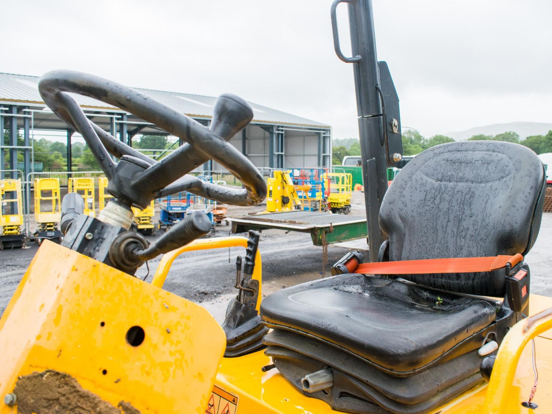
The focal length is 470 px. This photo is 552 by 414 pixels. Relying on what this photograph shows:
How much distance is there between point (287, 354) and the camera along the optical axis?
1.72 meters

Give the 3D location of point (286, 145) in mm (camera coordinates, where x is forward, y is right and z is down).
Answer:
(33067, 731, -4404)

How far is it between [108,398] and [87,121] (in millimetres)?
647

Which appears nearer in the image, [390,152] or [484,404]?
[484,404]

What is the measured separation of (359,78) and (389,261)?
52.5 inches

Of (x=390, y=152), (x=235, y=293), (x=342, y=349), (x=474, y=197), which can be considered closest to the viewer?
(x=342, y=349)

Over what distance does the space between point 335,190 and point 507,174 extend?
2011cm

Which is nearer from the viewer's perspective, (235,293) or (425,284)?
(425,284)

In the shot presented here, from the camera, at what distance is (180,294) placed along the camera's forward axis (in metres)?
5.67

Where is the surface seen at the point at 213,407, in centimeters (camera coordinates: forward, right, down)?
(183, -25, 79)

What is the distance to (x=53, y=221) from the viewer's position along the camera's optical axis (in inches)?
376

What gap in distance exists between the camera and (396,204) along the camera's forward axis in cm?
224

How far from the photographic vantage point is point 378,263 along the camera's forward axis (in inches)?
86.7

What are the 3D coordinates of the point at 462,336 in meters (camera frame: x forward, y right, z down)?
(1.56, 0.62, 0.43)

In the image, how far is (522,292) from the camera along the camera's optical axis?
5.72 ft

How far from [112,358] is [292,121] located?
26052mm

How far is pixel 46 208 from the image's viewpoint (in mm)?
17455

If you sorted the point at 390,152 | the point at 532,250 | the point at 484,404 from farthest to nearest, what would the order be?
the point at 532,250 > the point at 390,152 > the point at 484,404

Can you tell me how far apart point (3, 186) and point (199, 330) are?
380 inches

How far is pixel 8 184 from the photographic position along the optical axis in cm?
935

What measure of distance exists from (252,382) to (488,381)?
88 cm

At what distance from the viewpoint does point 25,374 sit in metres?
0.90

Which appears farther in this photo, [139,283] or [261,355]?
[261,355]
